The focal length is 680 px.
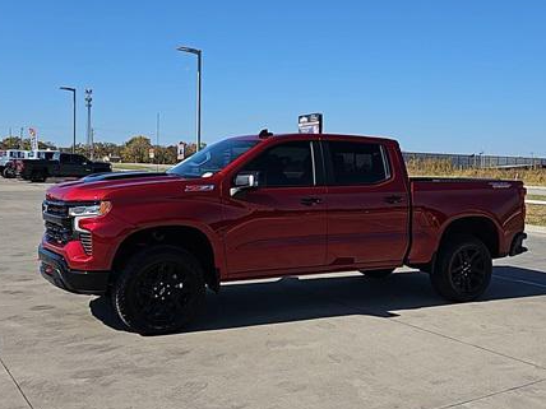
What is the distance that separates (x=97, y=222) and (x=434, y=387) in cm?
325

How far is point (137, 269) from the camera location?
6315 mm

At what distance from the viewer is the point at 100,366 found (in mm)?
5529

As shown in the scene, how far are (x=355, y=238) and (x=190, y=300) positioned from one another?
195cm

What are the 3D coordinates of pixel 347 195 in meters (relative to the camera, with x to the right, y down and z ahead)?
(0.81, -0.10, 7.32)

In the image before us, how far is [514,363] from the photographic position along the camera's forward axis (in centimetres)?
570

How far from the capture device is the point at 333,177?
734 centimetres

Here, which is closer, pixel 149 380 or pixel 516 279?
pixel 149 380

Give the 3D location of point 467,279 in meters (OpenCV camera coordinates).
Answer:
(2.38, 0.92, 8.21)

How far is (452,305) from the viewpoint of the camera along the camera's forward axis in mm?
8007

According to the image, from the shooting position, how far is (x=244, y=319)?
716 centimetres

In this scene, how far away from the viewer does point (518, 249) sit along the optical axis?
8.57 m

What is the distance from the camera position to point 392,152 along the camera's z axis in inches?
308

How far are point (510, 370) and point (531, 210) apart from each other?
683 inches

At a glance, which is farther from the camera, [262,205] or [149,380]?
[262,205]

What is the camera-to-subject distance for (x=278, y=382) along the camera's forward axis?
5.16 metres

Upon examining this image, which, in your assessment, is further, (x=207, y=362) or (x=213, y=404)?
(x=207, y=362)

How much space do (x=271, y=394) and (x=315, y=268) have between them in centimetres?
242

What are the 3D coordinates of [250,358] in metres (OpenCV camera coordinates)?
(-0.19, 1.31, 5.76)

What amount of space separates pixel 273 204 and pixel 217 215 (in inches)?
24.7

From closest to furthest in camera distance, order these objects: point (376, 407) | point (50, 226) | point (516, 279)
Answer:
point (376, 407), point (50, 226), point (516, 279)

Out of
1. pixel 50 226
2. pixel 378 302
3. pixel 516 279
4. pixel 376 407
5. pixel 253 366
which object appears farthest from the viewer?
pixel 516 279

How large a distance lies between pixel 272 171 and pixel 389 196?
144cm
